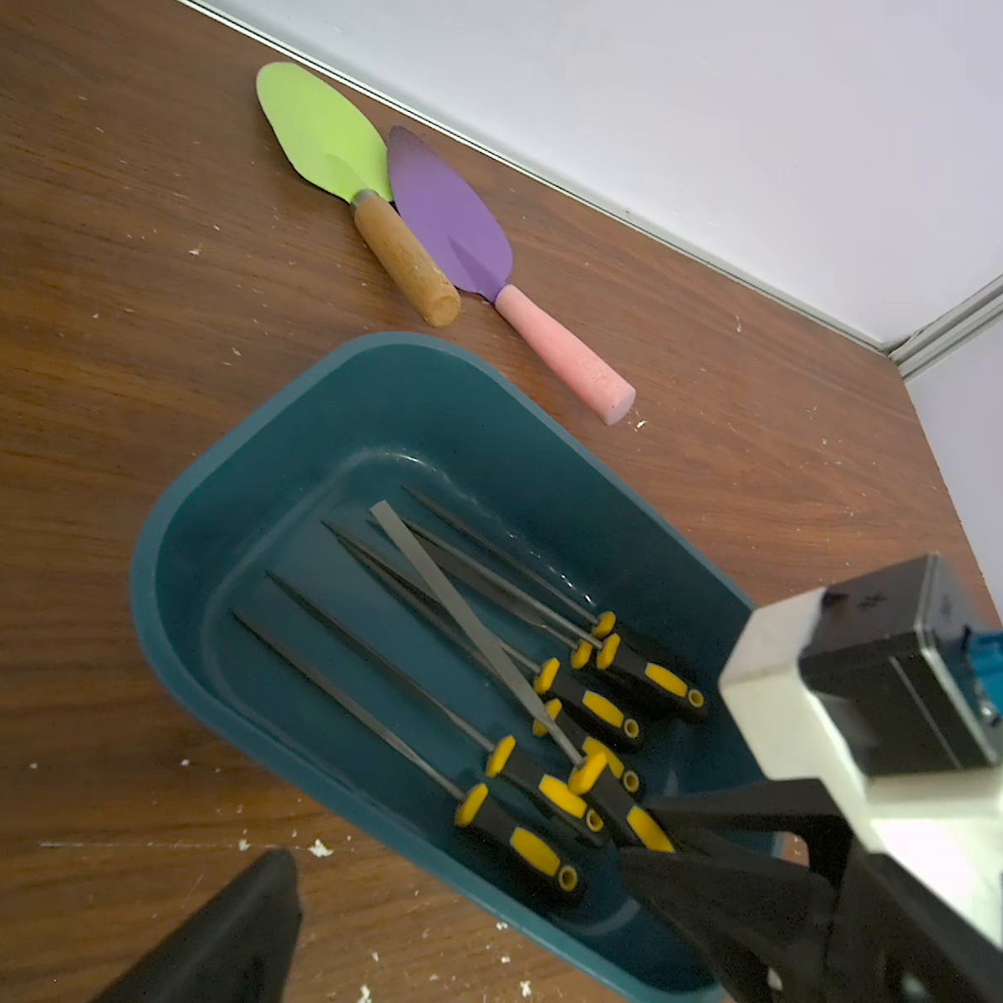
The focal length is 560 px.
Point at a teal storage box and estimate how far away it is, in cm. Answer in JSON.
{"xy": [400, 412], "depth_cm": 25.1}
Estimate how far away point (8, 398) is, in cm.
20.7
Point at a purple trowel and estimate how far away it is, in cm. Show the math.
Location: (445, 211)
Edge pixels: (387, 143), (613, 423)
Apparent size = sqrt((613 - 387)**2 + (423 - 143)**2) = 360 px
True size ~ 21.3 cm
Depth = focal length * true size / apparent size = 560 * 21.3 / 360 = 33.1 cm
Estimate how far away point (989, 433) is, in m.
0.615
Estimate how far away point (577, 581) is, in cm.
29.5
